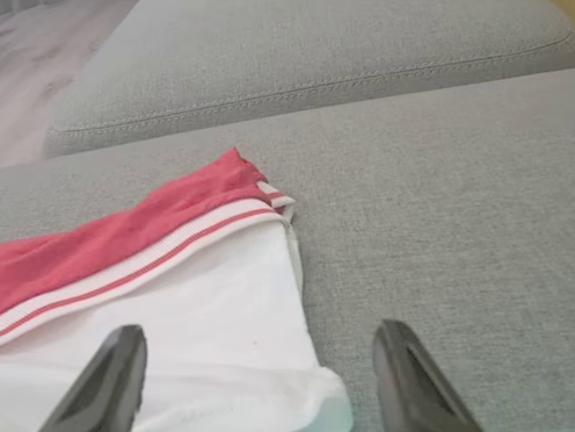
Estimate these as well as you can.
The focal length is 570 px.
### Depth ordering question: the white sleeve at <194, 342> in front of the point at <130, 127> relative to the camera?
yes

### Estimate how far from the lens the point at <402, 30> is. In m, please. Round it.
0.57 m

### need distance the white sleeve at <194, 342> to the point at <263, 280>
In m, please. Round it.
0.03 m

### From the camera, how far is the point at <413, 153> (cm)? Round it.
29 cm

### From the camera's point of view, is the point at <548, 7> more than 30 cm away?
yes

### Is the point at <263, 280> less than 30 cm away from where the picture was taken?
yes

